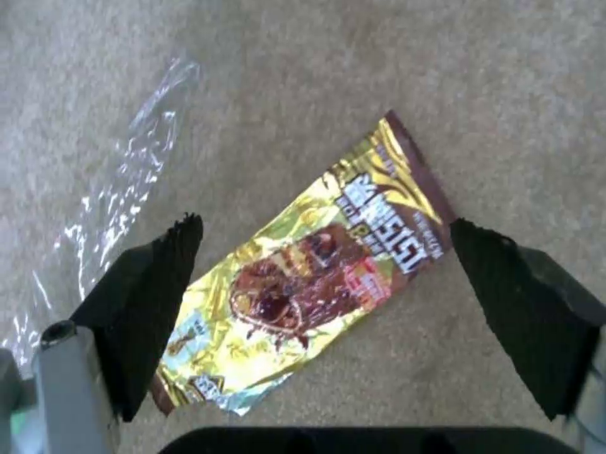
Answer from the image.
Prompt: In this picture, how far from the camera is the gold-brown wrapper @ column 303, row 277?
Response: 21.0 centimeters

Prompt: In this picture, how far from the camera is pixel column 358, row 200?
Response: 20.1 centimeters

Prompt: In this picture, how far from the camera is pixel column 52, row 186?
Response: 25.9 centimeters

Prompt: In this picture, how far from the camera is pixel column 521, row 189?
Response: 20.3 centimeters

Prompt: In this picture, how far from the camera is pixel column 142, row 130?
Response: 25.2 centimeters

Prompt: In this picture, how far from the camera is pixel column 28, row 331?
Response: 24.4 centimeters

